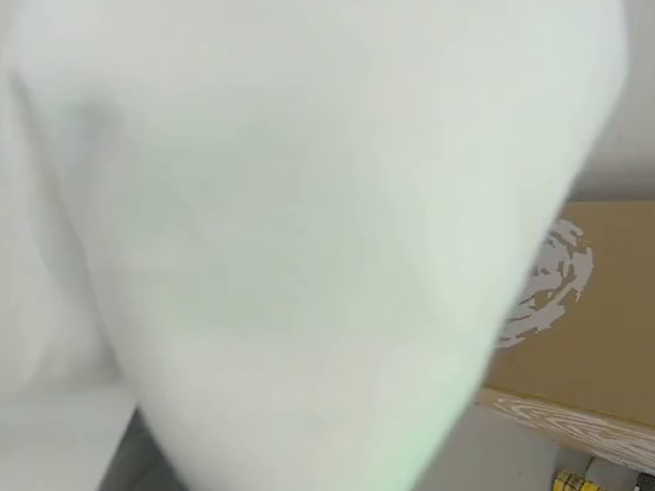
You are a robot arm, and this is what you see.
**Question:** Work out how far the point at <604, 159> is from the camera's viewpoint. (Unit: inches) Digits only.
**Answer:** 28.3

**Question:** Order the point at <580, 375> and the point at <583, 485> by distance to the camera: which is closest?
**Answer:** point at <580, 375>

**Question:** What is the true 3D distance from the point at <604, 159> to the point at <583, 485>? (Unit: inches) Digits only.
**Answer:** 25.9

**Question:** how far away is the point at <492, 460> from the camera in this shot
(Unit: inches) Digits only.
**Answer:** 37.8

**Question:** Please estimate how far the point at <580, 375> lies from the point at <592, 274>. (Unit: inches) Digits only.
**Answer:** 4.4

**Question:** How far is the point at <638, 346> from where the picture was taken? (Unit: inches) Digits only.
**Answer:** 25.2

